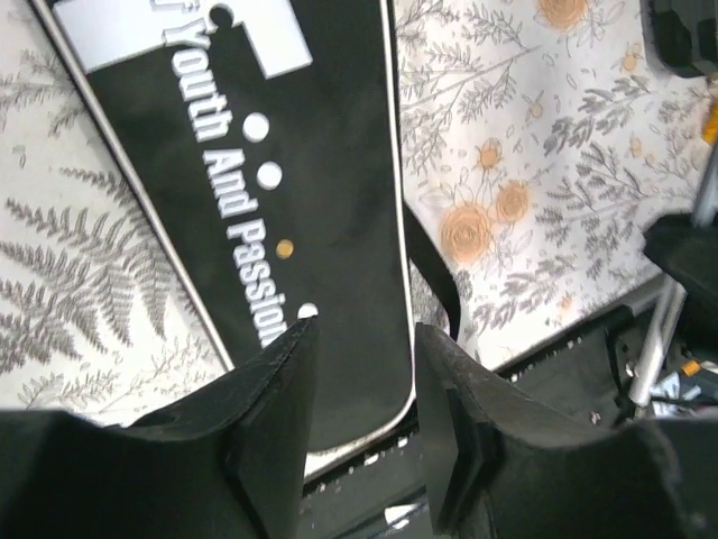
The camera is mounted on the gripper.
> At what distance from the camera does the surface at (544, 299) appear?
Roughly 36.4cm from the viewpoint.
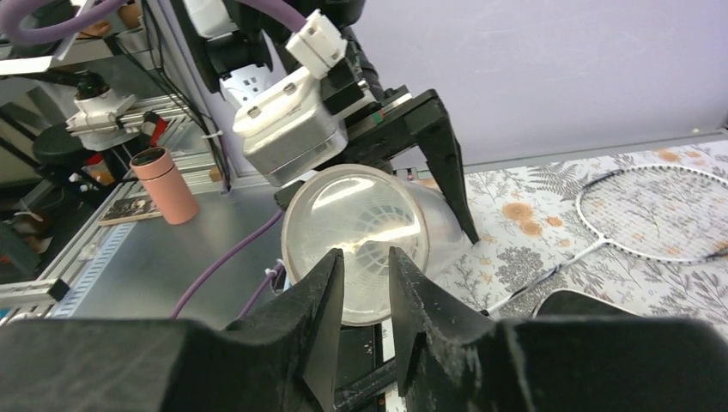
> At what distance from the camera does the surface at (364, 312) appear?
Roughly 16.0cm from the viewpoint.
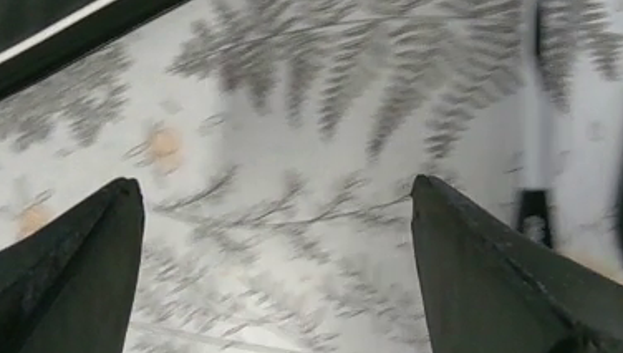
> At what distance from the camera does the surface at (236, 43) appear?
Roughly 25.9cm from the viewpoint.
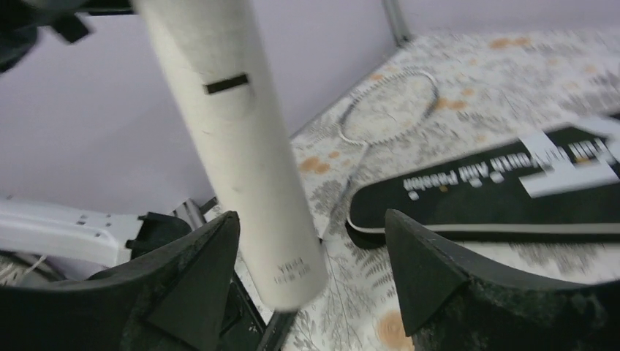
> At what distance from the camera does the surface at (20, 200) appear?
Roughly 38.8cm from the viewpoint.
